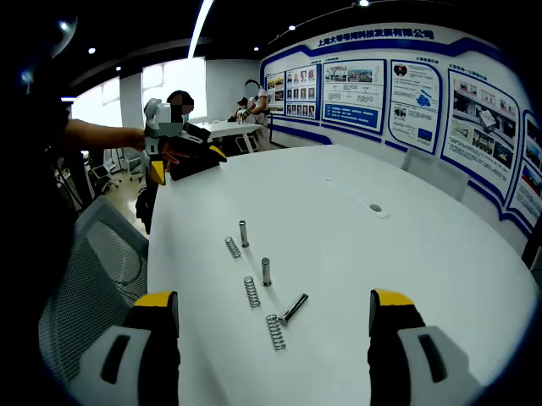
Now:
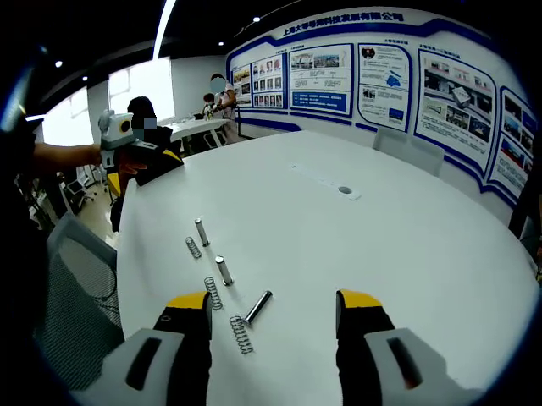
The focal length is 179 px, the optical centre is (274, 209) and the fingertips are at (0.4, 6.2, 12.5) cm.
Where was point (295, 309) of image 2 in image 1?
[328, 312]
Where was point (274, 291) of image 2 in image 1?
[309, 294]
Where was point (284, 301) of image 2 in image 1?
[319, 305]
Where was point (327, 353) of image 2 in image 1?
[354, 353]
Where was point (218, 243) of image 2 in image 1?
[258, 245]
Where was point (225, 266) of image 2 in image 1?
[268, 268]
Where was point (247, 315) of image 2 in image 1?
[284, 315]
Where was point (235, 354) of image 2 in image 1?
[268, 350]
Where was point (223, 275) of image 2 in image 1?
[264, 276]
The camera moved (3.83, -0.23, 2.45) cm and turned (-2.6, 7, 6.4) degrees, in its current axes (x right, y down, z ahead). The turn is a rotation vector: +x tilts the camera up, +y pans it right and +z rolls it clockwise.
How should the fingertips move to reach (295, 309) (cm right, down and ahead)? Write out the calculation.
Match in image 1: (328, 312)
Lens distortion: too large to triangulate
Depth by eye ≈ 21.6 cm
Right of the camera ≈ 3.0 cm
Down from the camera ≈ 13.8 cm
Offset = (right, down, depth) - fingertips = (3.0, 13.8, 21.6) - (0.4, 6.2, 12.5) = (2.6, 7.6, 9.1) cm
Between the fingers? no
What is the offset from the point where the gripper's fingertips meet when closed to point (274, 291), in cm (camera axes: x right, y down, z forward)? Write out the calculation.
Match in image 1: (309, 294)
Lens distortion: too large to triangulate
Depth by eye ≈ 24.3 cm
Right of the camera ≈ 0.1 cm
Down from the camera ≈ 12.0 cm
Offset = (right, down, depth) - fingertips = (0.1, 12.0, 24.3) - (0.4, 6.2, 12.5) = (-0.3, 5.8, 11.8) cm
Between the fingers? no
